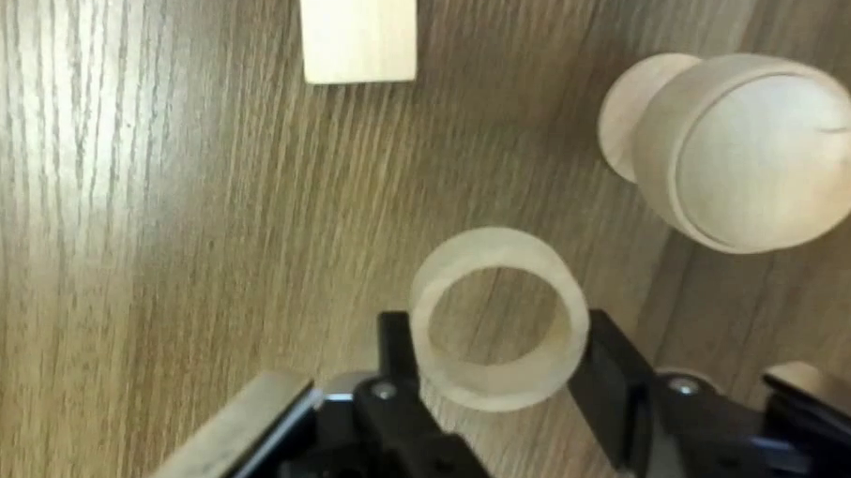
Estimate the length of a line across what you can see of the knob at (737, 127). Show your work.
Physical size ≈ 4.7 cm
Opposite edges: (737, 53), (737, 254)
Size in pixels = 254 - 53 = 201 px
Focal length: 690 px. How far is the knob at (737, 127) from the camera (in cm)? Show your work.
Distance from the camera = focal length × physical size / size in pixels = 690 × 4.7 / 201 = 16.1 cm
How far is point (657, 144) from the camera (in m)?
0.170
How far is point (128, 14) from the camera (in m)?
0.197
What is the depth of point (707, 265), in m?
0.237
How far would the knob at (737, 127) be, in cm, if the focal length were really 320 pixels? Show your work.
Distance from the camera = focal length × physical size / size in pixels = 320 × 4.7 / 201 = 7.5 cm
